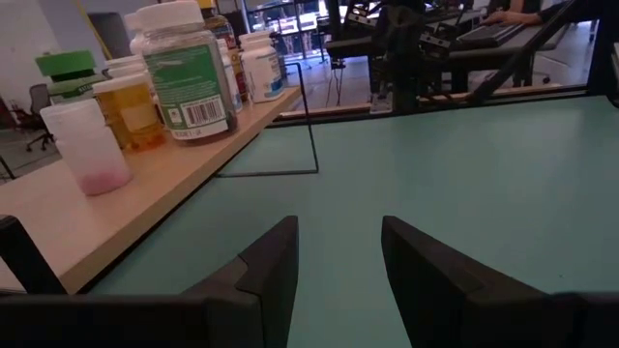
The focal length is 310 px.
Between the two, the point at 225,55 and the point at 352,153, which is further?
the point at 352,153

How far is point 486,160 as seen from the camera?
1.470 ft

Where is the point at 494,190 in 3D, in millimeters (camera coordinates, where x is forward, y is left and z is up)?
(374, -219, -17)

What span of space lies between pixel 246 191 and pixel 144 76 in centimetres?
24.2

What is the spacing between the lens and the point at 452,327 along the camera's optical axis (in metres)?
0.062

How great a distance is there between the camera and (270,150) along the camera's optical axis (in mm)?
656

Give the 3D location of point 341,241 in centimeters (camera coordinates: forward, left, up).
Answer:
(34.1, -3.2, -7.0)

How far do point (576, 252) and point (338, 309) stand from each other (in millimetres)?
212

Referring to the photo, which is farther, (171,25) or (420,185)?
(420,185)

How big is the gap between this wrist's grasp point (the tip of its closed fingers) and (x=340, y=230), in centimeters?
25.5

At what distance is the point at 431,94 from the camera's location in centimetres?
73.2

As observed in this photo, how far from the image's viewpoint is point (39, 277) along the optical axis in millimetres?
128

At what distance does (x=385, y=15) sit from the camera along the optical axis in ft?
1.599

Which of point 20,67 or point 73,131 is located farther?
point 20,67

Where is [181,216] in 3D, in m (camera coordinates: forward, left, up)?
(0.462, 0.194, -0.058)

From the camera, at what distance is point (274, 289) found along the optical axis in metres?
0.070

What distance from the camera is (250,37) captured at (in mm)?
388

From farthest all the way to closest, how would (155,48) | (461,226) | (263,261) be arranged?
(461,226), (155,48), (263,261)

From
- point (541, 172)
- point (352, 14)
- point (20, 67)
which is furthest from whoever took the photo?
point (20, 67)

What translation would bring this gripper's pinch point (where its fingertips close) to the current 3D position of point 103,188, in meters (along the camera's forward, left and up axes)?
(0.108, 0.157, 0.011)

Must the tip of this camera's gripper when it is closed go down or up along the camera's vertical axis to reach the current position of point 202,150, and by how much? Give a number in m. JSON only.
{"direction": "up", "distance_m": 0.042}

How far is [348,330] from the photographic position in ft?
0.794

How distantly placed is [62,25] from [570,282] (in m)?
5.630

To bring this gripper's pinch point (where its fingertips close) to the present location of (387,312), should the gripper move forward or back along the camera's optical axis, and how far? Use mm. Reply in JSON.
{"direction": "forward", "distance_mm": 141}

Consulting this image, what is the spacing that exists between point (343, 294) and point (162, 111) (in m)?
0.229

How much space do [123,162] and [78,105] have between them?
0.047 metres

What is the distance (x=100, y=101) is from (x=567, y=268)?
0.428 meters
